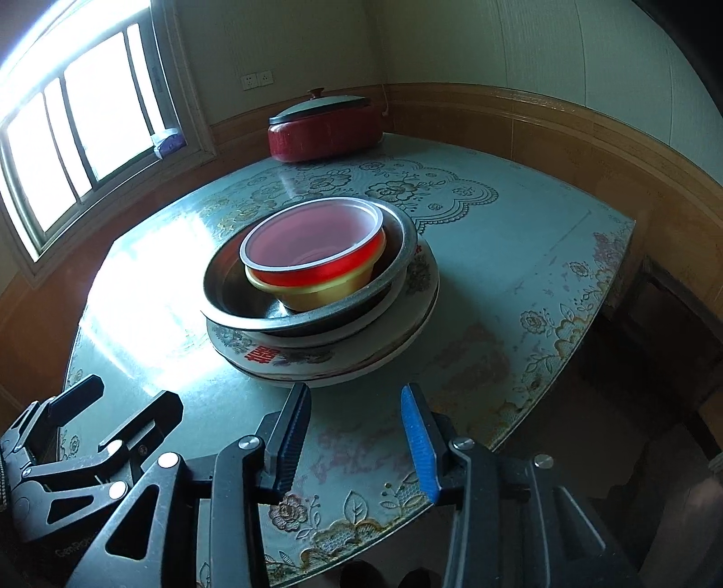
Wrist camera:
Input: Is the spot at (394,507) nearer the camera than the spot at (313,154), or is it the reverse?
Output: The spot at (394,507) is nearer the lens.
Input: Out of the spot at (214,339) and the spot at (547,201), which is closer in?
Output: Looks like the spot at (214,339).
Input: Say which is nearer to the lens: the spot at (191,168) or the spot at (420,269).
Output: The spot at (420,269).
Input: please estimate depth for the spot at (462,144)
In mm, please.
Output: About 1224 mm.
